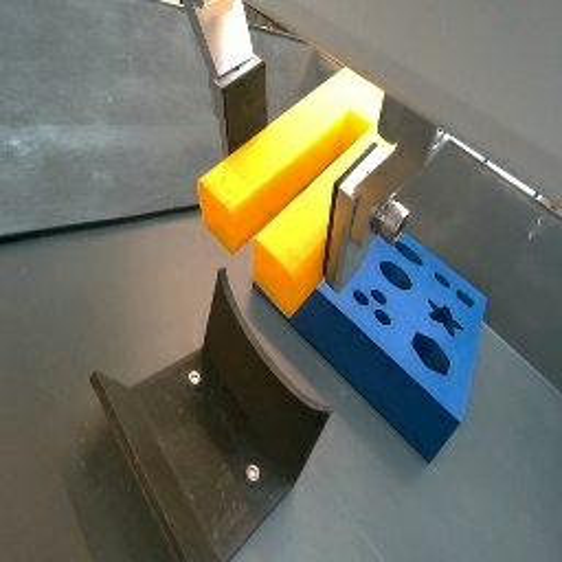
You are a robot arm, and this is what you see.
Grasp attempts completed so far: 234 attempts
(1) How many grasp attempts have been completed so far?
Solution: 234 attempts
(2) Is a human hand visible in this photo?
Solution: No, none is visible.
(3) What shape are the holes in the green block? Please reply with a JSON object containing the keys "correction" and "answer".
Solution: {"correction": "The block with holes is blue, not green.", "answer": "The holes have various shapes, including a star and ovals."}
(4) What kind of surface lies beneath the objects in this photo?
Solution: A smooth, flat grey surface
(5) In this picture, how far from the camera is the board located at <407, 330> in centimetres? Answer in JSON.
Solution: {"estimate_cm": 35.5}
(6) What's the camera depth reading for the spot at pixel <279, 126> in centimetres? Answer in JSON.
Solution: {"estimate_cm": 14.9}
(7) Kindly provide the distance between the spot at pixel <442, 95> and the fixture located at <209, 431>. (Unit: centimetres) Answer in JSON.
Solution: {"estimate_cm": 24.5}
